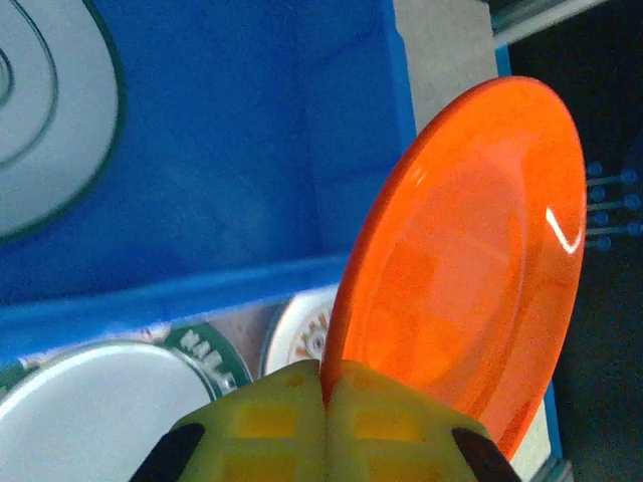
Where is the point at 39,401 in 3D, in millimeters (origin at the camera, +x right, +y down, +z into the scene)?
(-148, 85, 203)

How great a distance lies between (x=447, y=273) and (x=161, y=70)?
227mm

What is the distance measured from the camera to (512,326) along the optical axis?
17.5 centimetres

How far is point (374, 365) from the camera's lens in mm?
123

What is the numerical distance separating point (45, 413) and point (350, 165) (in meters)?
0.244

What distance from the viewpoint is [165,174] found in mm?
254

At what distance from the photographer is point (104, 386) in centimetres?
22.4

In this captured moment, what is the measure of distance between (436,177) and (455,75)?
0.456m

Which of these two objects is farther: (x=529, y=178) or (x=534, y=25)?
(x=534, y=25)

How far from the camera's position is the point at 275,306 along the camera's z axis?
0.307 metres

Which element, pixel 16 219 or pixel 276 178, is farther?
pixel 276 178

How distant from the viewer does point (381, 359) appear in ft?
0.412

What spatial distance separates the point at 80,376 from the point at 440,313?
0.198 metres

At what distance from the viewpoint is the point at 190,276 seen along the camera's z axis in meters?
0.261

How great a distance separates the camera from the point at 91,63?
21.1 cm

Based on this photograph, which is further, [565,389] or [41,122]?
[565,389]

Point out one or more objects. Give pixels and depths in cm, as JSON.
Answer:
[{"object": "white plate", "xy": [40, 111], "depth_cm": 19.8}, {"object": "orange plate", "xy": [472, 260], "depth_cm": 15.1}, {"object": "bin", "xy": [251, 151], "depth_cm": 29.6}]

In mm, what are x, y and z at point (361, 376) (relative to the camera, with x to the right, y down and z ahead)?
(8, 28, 80)
